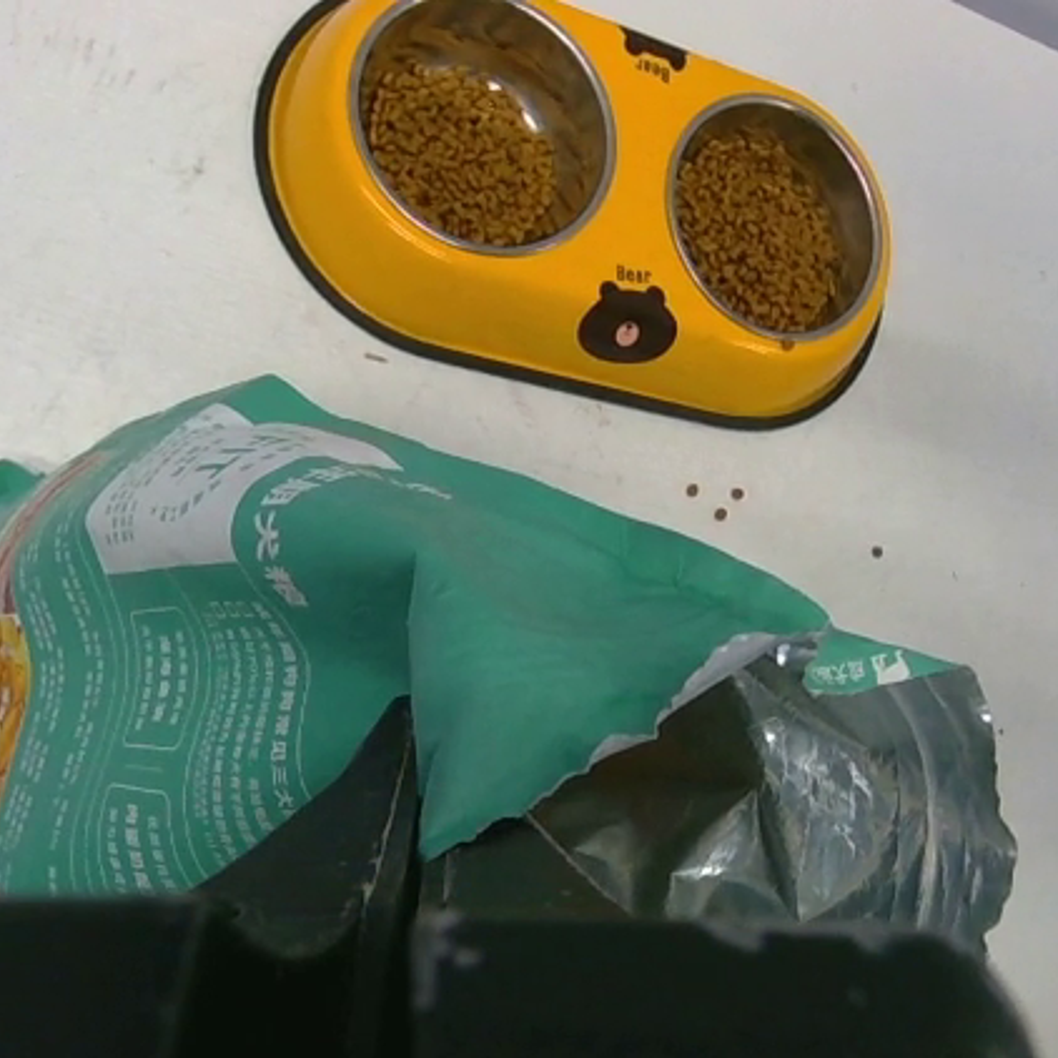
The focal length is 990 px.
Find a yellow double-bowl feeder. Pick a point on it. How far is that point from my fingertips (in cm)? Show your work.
Where the fingertips would meet: at (437, 726), depth ≈ 14.9 cm
Yellow double-bowl feeder: at (602, 307), depth ≈ 50.0 cm
Ahead = object depth - fingertip depth = 50.0 - 14.9 = 35.1 cm
Right of the fingertips ≈ 7.2 cm
Down from the fingertips ≈ -17.3 cm
Straight-line distance = √(ahead² + right² + down²) = √(35.1² + 7.2² + (-17.3)²) = 39.8 cm
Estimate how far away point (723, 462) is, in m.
0.564
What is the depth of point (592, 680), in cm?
11.9
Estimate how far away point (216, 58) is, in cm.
49.0
